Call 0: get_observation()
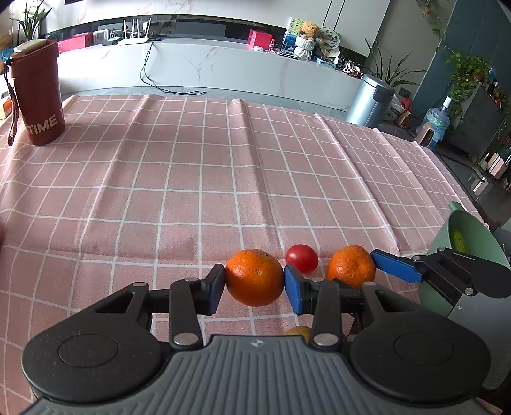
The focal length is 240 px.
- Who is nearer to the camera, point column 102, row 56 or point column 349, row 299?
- point column 349, row 299
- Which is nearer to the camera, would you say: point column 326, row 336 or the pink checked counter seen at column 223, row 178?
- point column 326, row 336
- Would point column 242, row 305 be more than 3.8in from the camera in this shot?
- yep
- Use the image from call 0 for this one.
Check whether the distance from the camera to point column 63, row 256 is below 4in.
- nope
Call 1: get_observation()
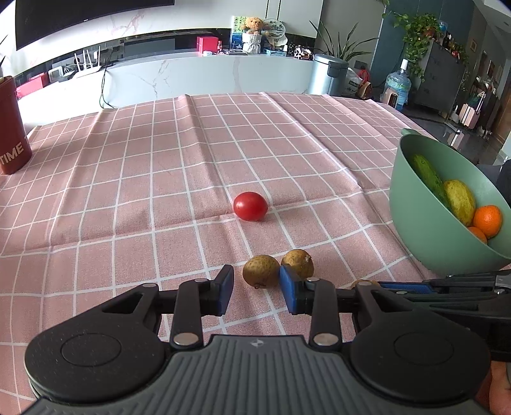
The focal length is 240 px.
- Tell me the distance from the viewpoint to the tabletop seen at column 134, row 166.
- roughly 10.1in
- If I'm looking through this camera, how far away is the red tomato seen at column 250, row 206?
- roughly 8.0in
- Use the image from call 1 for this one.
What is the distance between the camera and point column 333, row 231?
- roughly 8.7in
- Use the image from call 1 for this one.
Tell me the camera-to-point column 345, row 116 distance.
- roughly 17.5in
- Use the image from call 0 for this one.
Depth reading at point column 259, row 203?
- roughly 10.0in
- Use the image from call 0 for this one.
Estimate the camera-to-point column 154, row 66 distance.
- roughly 46.9in
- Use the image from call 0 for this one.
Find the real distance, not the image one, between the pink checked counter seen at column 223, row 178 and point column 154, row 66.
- roughly 55.3in
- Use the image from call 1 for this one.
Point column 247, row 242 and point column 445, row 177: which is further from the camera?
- point column 445, row 177
